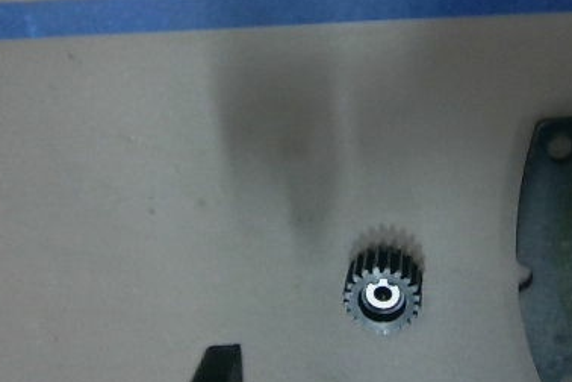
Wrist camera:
Query: gripper-frame offset to the gear?
Result: 0.9 centimeters left, 0.5 centimeters up, 3.5 centimeters forward.
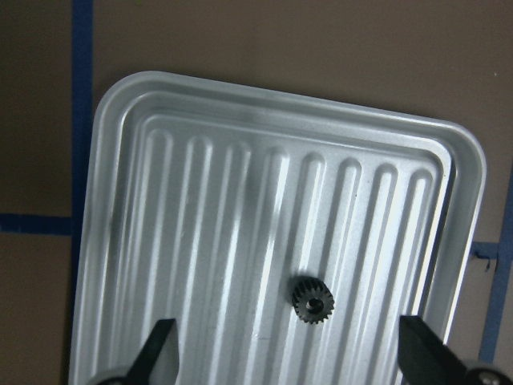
Query: gripper-frame offset to the ribbed metal tray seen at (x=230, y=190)?
[A] 2.7 centimeters right, 5.4 centimeters up, 4.2 centimeters forward
[B] 2.7 centimeters left, 5.4 centimeters down, 4.2 centimeters forward
[C] 2.7 centimeters right, 5.4 centimeters down, 4.2 centimeters forward
[D] 2.7 centimeters left, 5.4 centimeters up, 4.2 centimeters forward
Result: [D]
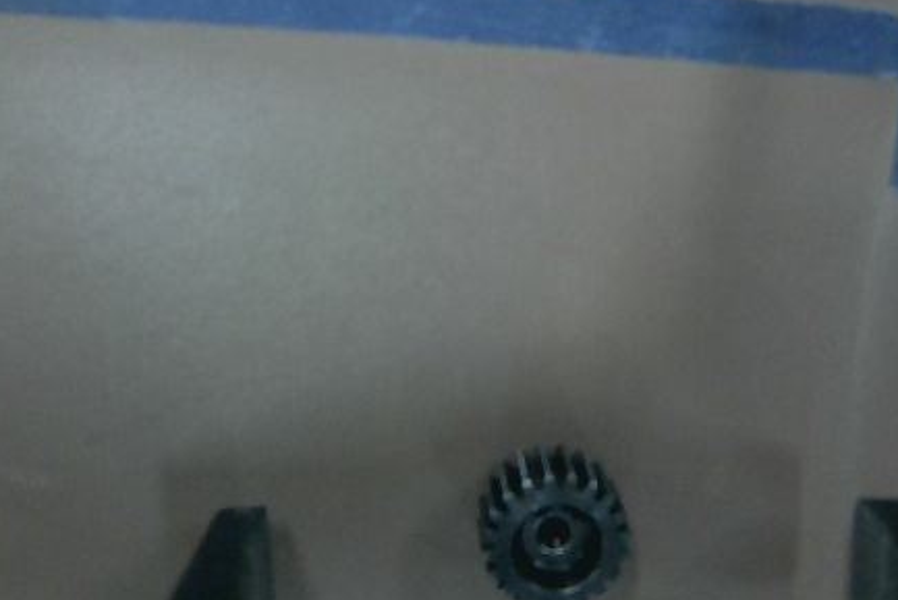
Query: gripper-frame offset to the gear?
Result: 0.2 centimeters left, 1.1 centimeters up, 1.7 centimeters back.
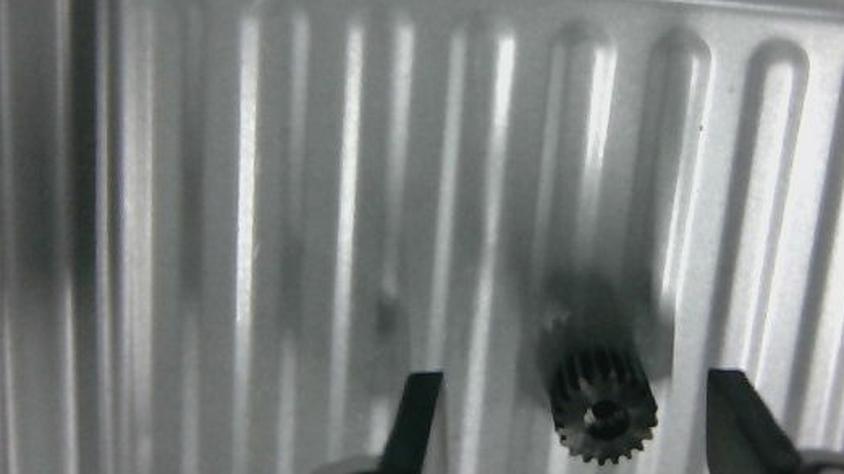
Query: gripper-frame offset to the gear?
Result: 0.6 centimeters right, 0.4 centimeters up, 0.5 centimeters back.
